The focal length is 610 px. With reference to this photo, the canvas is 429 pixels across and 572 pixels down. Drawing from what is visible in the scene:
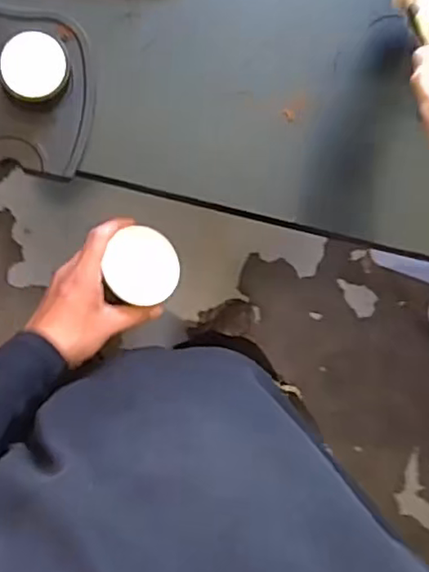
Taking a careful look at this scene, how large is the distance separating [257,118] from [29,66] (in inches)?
8.82

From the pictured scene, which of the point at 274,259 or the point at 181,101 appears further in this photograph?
the point at 274,259

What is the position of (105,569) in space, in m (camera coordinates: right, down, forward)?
(-0.050, 0.126, 0.271)

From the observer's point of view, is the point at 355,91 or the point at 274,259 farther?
the point at 274,259

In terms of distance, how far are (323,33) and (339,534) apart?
473 millimetres

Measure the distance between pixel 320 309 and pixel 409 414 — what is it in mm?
342

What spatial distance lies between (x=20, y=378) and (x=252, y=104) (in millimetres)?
339

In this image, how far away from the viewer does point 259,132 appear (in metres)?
0.606

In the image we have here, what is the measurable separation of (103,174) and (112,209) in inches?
34.40

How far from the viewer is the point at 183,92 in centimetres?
58.8

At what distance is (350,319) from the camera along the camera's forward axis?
1632 millimetres

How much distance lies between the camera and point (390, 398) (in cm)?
163.1

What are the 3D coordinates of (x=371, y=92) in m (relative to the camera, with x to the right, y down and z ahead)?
(0.145, -0.188, 0.621)

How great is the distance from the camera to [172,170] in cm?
59.6

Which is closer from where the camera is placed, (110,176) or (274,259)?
(110,176)

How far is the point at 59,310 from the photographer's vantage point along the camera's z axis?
1.770 feet

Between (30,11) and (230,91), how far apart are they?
8.01 inches

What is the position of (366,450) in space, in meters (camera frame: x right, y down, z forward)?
(0.379, 0.427, 1.704)

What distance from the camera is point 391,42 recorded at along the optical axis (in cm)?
61.3

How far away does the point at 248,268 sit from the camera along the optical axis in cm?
157.1

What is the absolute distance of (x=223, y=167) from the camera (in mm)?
606
